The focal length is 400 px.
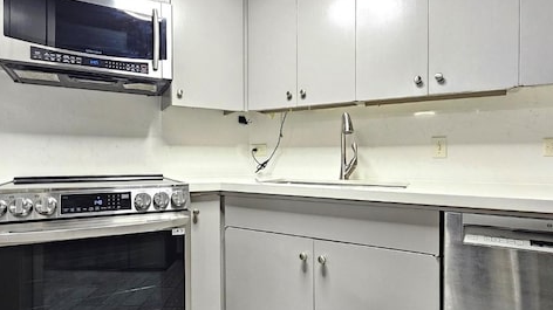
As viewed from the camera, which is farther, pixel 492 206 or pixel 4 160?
pixel 4 160

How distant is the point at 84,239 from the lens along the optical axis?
1584 millimetres

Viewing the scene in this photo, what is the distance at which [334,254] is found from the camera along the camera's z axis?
1708mm

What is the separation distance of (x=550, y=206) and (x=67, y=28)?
201 cm

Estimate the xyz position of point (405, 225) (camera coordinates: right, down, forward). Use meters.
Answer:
(0.49, 0.27, 1.54)

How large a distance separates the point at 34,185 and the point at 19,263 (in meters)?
0.34

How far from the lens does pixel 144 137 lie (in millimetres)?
2448

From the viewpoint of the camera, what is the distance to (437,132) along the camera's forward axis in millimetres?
2117

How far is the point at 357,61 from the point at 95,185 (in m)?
1.39

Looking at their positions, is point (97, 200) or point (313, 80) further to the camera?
point (313, 80)

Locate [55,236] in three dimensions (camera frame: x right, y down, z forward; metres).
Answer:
(-0.85, 0.31, 1.50)

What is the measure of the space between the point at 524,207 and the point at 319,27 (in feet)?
4.54

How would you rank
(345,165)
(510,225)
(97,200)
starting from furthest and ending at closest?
(345,165) → (97,200) → (510,225)

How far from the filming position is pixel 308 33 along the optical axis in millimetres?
2273

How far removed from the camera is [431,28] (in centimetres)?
185

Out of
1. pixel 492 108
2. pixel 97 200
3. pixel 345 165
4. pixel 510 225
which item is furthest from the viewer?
pixel 345 165

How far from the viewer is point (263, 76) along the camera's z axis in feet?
8.15

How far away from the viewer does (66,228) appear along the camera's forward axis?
1.52 metres

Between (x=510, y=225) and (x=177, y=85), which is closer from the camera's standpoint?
(x=510, y=225)

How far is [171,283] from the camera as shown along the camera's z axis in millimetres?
1804

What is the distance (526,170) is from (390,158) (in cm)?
63

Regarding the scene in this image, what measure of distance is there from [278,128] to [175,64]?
0.83 metres

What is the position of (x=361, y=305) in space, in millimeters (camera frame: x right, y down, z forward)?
(340, 610, 1629)
